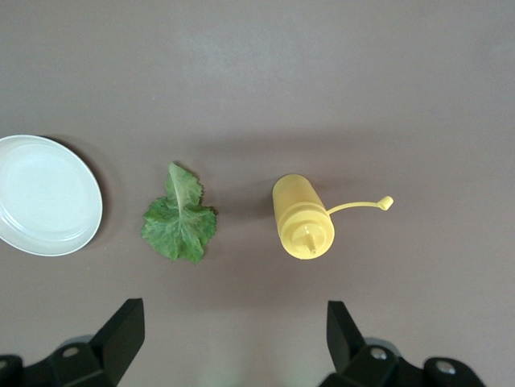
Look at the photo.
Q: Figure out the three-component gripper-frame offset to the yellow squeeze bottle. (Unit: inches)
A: Right by 2.4 in; up by 0.2 in; forward by 7.1 in.
